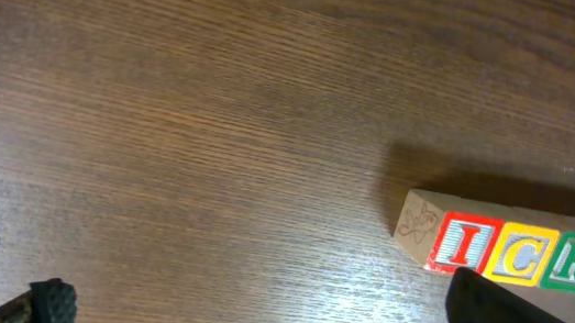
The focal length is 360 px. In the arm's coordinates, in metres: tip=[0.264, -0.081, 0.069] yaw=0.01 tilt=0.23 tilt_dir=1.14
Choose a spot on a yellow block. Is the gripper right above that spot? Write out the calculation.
Yellow block: at (521, 236)
Going straight down, the gripper lands at: (231, 199)
Error right in the image ≈ 0.131 m
Error up in the image ≈ -0.011 m
Image right, in the arm's axes = (cos(yaw), sin(yaw)) = (cos(0.01), sin(0.01)) = (1.000, 0.010)
Image up, in the arm's axes = (-sin(yaw), cos(yaw)) = (-0.010, 1.000)
Move = error right × image right + error up × image up = 0.131 × (1.000, 0.010) + (-0.011) × (-0.010, 1.000) = (0.131, -0.010) m
Target = tip + move = (0.264, -0.081) + (0.131, -0.010) = (0.395, -0.091) m
Length of the move = √(0.131² + (-0.010)²) = 0.131 m
Lined up (within 0.02 m)? 0.131 ≥ 0.02, so no
